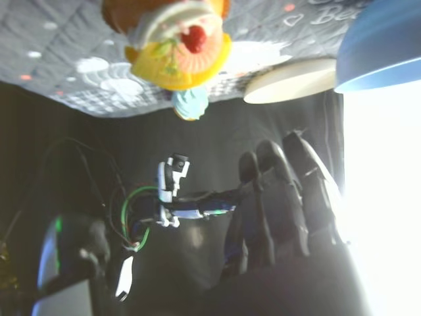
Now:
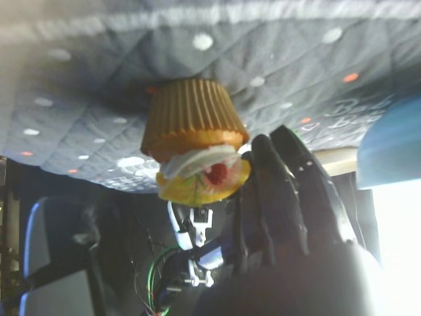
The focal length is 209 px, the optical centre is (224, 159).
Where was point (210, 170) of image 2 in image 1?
[188, 32]
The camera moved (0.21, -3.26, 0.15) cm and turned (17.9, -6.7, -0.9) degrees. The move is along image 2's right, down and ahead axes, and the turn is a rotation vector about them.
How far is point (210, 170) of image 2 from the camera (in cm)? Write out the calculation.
In image 1: (188, 32)
Lens distortion: small
Without the rotation = (188, 32) rotated by (-17.9, 6.7, 0.9) degrees = (217, 110)
Shift in y = 110 − 170 = -60 px
Pixels from centre = 110 − 159 = -49 px
Depth = (focal length × move down − pixels from centre × move ahead) / shift = (209 × (-3.26) − (-49) × 0.15) / (-60) = (-681.34 − (-7.35)) / (-60) = -673.99 / (-60) = 11.2 cm
